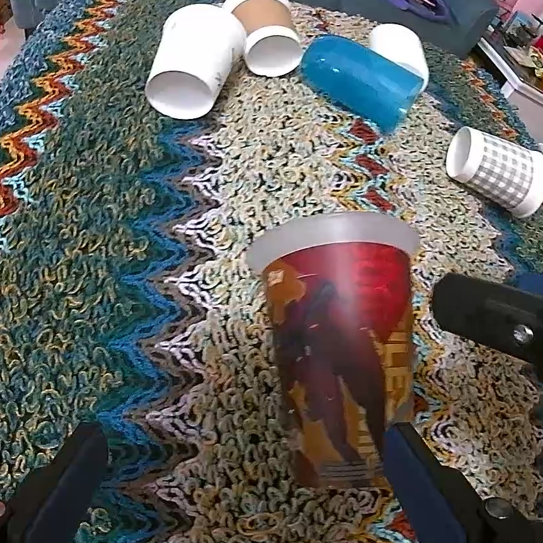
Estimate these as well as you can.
Question: Grasp planning: width of the printed cup @ (337, 279)? In cm, please. No need to be exact. Say it as you would aloud.
Answer: six centimetres

Question: Which is the more distant of the blue translucent cup @ (341, 69) and the printed cup @ (337, 279)?
Answer: the blue translucent cup

Question: How much is the distance from the shaggy zigzag cloth @ (78, 279) to the plain white cup @ (202, 37)? In cm, please. No need to be exact. Say it as you would aloud.
Answer: twenty centimetres

